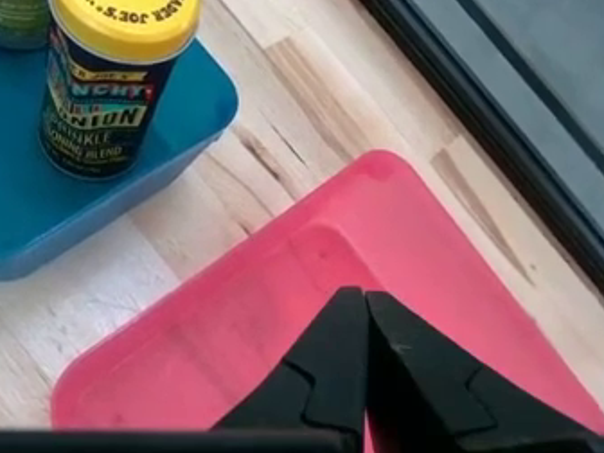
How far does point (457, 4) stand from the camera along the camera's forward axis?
187.4 centimetres

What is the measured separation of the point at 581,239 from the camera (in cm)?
39.3

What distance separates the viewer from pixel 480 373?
0.236 ft

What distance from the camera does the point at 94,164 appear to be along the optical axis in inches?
10.48

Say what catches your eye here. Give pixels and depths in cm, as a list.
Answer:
- yellow-lid jar (117,54): 19.3 cm
- blue tray (8,195): 26.4 cm

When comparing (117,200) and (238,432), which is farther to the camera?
(117,200)

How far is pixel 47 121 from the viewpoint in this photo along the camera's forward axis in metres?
0.25

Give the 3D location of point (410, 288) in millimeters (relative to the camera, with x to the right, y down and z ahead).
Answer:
(60, 34, 319)

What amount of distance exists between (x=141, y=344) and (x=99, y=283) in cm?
3.4

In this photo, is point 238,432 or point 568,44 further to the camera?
point 568,44

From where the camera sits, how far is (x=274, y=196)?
32.1 cm

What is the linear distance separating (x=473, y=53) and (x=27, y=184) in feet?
5.80

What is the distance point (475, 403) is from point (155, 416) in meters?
0.22

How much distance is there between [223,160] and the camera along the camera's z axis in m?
0.32

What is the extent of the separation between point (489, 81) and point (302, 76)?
159.4 centimetres

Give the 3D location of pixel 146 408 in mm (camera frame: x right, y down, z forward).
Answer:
(-67, 79, 255)

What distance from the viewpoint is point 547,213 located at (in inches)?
15.62

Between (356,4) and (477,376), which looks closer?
(477,376)
